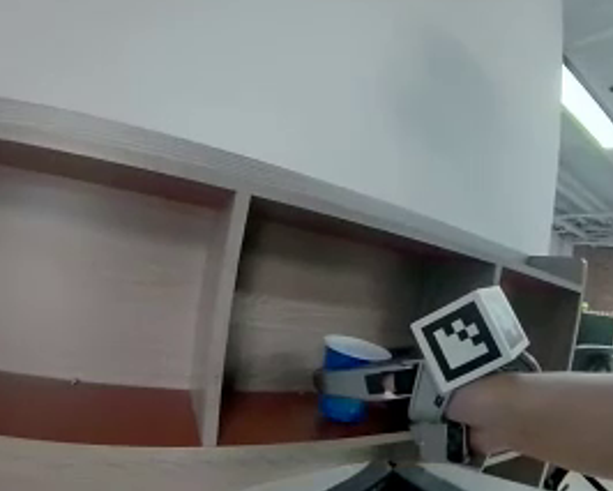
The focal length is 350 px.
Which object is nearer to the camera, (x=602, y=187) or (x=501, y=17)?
(x=501, y=17)

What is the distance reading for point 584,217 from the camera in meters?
3.396

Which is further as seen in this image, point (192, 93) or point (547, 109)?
point (547, 109)

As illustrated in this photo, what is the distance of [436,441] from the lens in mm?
258

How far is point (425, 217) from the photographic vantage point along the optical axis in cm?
48.8

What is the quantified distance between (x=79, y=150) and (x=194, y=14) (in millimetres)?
253

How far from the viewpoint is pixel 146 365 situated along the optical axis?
0.364 meters

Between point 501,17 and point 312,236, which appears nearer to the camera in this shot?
point 312,236

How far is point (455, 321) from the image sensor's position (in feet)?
0.818

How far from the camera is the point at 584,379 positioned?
7.67 inches

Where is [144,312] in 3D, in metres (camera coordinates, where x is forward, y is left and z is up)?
(0.367, 0.176, -0.068)

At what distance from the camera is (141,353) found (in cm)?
36.3

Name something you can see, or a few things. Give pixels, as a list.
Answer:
- shelf [44,402]

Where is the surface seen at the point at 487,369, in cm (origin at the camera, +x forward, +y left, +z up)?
(22.8, -13.5, -9.4)

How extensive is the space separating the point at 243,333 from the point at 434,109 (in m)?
0.426

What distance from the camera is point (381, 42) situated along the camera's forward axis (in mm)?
473

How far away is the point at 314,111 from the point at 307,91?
2.8 centimetres

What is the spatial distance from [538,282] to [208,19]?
58.3 cm
